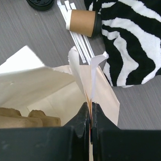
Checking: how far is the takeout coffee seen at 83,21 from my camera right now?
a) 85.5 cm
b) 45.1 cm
b
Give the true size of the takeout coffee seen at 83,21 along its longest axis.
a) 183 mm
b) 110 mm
b
